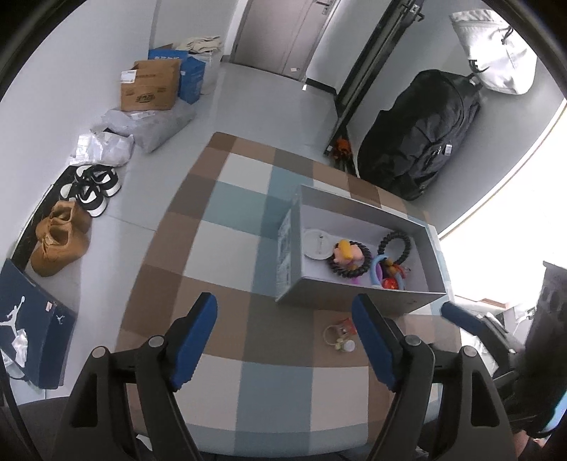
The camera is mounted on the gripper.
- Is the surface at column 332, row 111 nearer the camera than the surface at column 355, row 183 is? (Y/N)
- N
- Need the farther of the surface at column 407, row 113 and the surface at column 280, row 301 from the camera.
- the surface at column 407, row 113
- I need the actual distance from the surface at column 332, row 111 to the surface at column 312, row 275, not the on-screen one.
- 1.861 meters
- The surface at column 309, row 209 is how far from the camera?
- 0.221 meters
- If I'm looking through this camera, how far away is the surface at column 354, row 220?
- 0.233 meters
